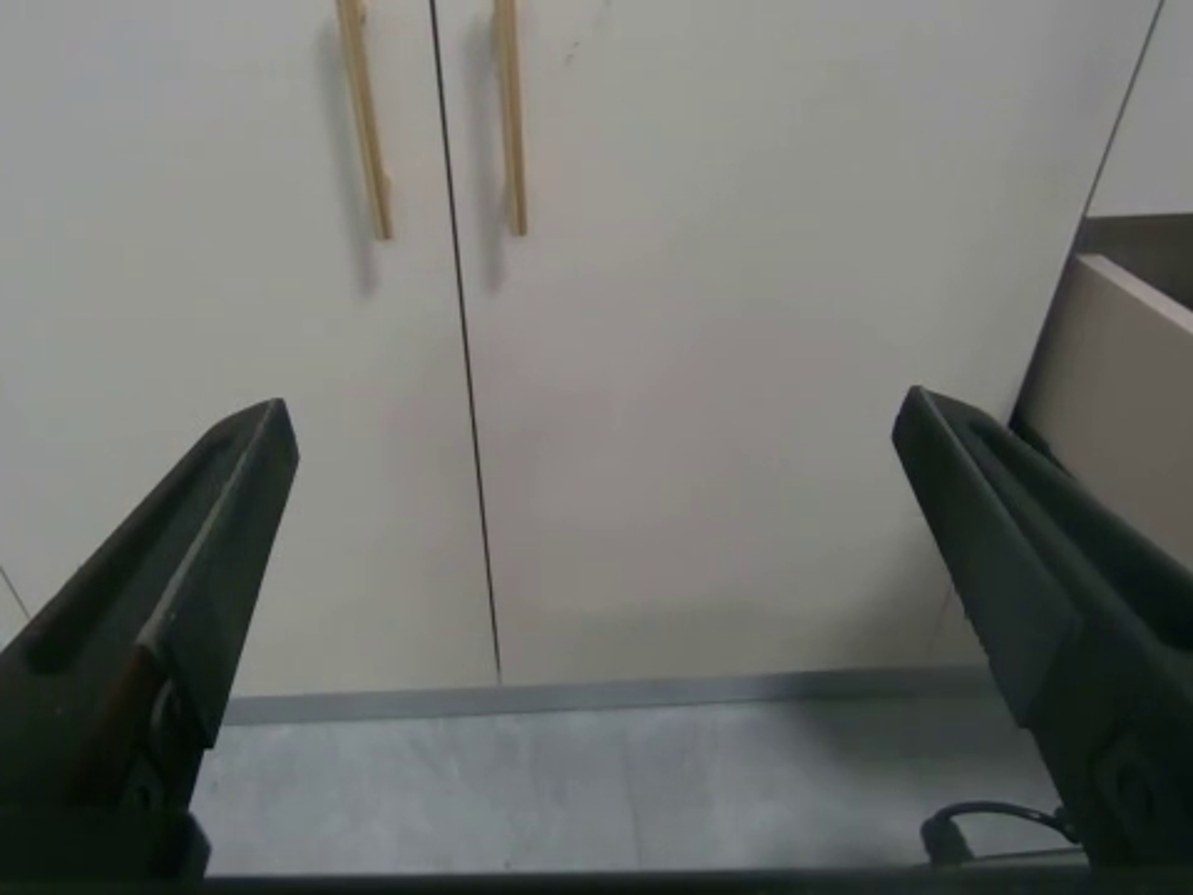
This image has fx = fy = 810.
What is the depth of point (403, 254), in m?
0.503
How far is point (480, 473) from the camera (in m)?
0.608
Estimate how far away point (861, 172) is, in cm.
49.0
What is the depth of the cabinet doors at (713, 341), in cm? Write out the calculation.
True span ≈ 40.4 cm
Edge pixels: (470, 341), (1035, 341)
Span in pixels = 1035 − 470 = 565 px
Depth = focal length × true span ÷ span in pixels = 810 × 40.4 ÷ 565 = 57.9 cm
